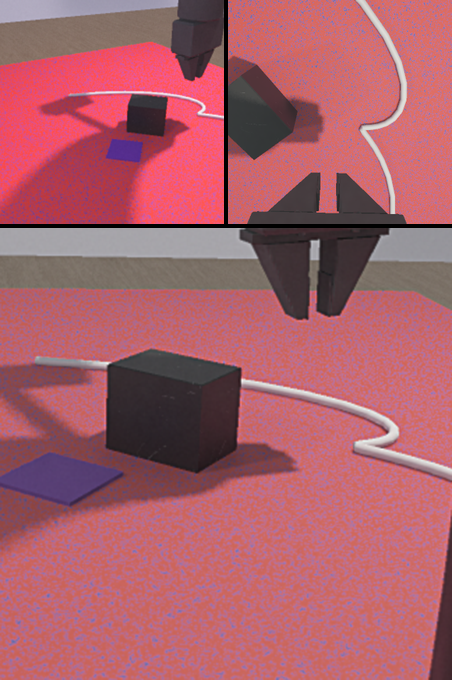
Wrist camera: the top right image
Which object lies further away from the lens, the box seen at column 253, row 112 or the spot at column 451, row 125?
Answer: Farther: the spot at column 451, row 125
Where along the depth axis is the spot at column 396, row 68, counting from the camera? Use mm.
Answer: Close to 249 mm.
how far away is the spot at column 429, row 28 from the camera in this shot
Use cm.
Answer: About 23.7 cm from the camera.
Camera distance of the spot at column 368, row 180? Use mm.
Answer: Close to 300 mm.
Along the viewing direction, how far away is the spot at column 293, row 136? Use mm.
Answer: About 267 mm from the camera.
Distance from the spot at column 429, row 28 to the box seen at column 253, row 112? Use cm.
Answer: About 19.2 cm.
